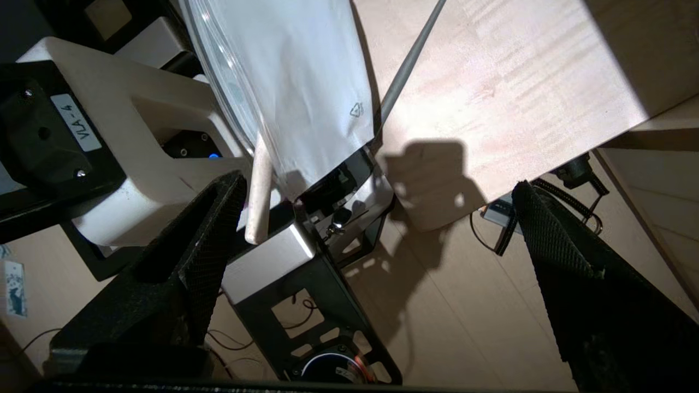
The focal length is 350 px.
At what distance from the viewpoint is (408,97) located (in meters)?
0.319

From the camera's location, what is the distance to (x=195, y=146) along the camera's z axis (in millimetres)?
492

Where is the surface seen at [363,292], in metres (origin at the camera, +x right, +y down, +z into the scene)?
(0.045, 0.326, 1.193)

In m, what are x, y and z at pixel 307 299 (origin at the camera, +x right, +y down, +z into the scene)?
(-0.058, 0.140, 0.477)

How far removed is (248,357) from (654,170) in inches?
54.80

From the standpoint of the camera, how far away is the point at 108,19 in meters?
0.480

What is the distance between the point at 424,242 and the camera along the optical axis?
3.669 ft

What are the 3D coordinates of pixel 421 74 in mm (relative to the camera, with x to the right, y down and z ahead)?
(63, -107, 314)

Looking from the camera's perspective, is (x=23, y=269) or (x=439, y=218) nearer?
(x=439, y=218)

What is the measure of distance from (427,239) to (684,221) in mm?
619

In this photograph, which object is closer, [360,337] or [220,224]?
[220,224]

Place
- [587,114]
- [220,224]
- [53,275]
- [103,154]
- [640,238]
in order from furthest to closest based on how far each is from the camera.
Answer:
[53,275], [640,238], [587,114], [103,154], [220,224]

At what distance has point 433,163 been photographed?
32.5 centimetres

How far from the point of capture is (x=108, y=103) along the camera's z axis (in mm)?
257

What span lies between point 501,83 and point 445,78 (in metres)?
0.048

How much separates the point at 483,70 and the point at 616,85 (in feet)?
0.348

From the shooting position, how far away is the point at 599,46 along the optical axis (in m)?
0.284

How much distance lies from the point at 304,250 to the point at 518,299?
0.884 meters

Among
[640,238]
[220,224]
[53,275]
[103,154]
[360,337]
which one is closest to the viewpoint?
[220,224]

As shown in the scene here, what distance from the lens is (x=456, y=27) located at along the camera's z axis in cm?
30.2

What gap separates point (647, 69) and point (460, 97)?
5.70 inches

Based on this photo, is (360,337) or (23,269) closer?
(360,337)

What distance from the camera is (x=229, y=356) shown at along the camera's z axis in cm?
136.8
